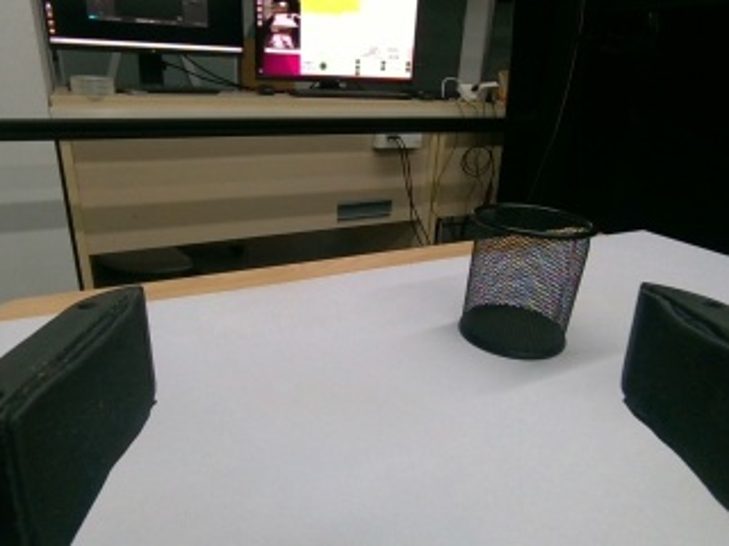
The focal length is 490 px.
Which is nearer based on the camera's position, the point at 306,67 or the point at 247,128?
the point at 247,128

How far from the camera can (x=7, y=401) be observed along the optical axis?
5.3 cm

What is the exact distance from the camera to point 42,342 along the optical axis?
6.6 cm

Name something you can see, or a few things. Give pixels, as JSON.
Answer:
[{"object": "mesh cup", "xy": [525, 280]}]

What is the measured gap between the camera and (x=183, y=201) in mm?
1408

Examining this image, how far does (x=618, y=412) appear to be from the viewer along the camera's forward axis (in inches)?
12.48

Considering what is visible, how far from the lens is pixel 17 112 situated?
110.7cm

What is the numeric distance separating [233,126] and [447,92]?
1.084m

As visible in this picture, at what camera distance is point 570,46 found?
142.8 cm

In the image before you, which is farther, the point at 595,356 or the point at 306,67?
the point at 306,67

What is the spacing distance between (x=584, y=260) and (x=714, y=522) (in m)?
0.173

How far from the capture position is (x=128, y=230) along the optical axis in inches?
53.82

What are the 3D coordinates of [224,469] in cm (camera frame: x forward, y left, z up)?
(24.4, 7.1, -9.9)

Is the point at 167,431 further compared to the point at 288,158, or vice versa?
the point at 288,158

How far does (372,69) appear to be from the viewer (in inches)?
72.98

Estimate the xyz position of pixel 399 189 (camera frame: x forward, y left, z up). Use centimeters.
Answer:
(174.9, -12.1, 29.3)

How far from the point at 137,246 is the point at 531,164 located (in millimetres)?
1220

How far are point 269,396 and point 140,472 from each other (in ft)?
0.290
